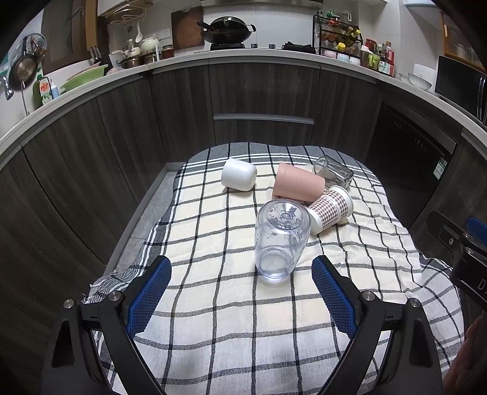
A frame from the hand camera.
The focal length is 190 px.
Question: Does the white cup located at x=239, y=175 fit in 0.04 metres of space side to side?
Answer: nope

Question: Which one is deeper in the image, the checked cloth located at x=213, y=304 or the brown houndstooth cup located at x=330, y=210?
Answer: the brown houndstooth cup

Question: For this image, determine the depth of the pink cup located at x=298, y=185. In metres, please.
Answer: approximately 0.368 metres

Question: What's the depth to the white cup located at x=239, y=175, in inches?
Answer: approximately 15.5 inches

